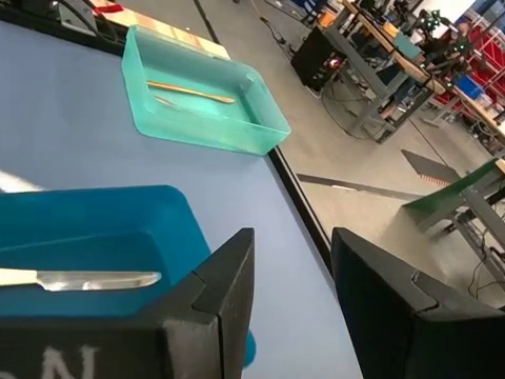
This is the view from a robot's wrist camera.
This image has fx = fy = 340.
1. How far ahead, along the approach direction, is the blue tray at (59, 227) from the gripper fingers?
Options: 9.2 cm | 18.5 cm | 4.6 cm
18.5 cm
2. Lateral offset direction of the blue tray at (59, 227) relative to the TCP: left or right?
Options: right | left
left
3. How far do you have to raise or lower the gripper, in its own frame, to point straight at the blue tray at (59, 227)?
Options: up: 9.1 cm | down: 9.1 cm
down: 9.1 cm
